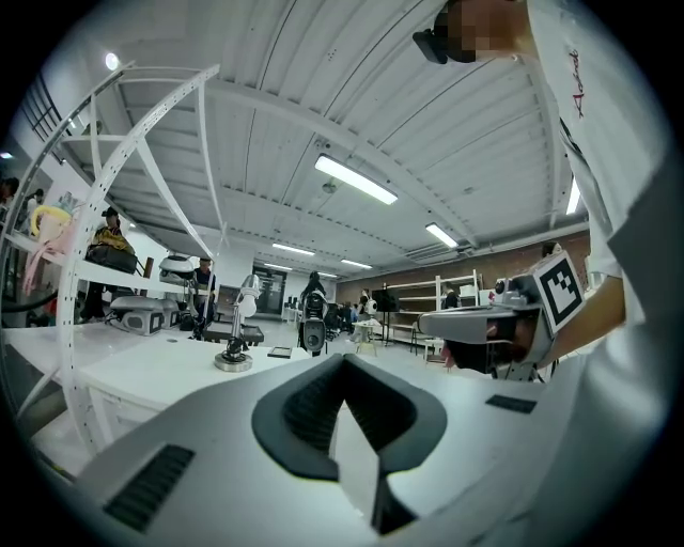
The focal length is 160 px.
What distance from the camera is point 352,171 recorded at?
5.401 feet

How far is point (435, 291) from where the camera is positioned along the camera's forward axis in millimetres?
4222

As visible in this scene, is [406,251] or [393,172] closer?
[393,172]

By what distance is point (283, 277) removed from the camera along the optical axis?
565.1 centimetres

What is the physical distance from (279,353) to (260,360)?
0.127 meters

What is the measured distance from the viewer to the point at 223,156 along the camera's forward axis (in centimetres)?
173.9

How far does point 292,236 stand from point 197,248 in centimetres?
329.9

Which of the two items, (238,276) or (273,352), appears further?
(238,276)

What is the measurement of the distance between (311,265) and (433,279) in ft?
13.015

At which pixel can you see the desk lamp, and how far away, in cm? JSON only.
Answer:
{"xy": [235, 340], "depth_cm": 51.5}

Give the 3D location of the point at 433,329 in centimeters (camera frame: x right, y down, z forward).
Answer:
(10.5, 6.6, 15.8)

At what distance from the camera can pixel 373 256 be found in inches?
207.53

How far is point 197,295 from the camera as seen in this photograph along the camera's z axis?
1180mm

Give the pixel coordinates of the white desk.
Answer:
(149, 368)

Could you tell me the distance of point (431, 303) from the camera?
13.769ft

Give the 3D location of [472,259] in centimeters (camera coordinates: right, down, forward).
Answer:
(357.1, -31.1, 357.8)

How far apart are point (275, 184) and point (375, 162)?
5.529 feet

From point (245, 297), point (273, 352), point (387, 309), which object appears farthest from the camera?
point (387, 309)

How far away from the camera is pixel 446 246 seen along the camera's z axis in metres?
3.753
